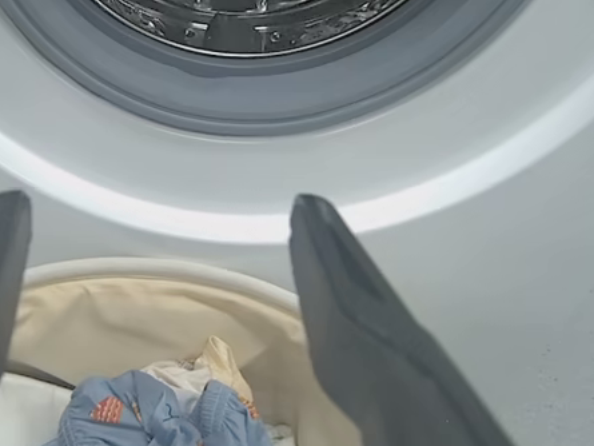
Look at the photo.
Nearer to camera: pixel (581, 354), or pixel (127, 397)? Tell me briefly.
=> Pixel (127, 397).
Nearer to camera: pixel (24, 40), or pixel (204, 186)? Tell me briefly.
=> Pixel (24, 40).
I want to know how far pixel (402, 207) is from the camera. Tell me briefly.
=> Estimated at 46.2 centimeters.
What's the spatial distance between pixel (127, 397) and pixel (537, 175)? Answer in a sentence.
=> I get 29.6 centimeters.
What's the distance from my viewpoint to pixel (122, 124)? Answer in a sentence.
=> It's roughly 42.3 centimeters from the lens.
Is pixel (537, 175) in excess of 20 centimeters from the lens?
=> Yep.
